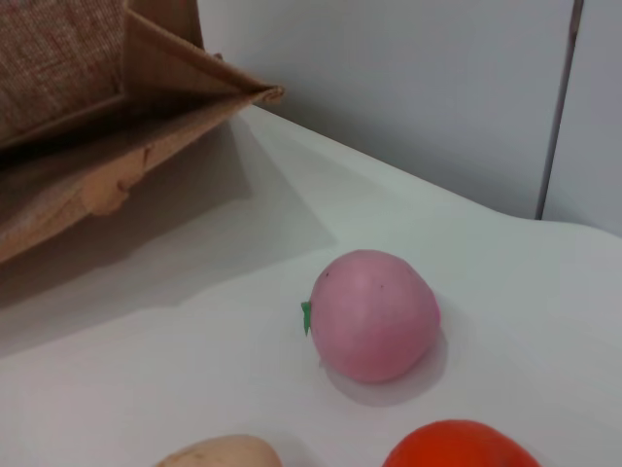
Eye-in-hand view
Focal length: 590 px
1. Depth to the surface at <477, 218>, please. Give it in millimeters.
389 millimeters
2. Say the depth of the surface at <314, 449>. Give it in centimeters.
28.0 centimeters
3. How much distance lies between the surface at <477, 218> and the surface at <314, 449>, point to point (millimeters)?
189 millimeters
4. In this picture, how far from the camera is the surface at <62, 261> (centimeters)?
41.1 centimeters
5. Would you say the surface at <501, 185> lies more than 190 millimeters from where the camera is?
yes
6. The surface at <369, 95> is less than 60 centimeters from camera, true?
yes
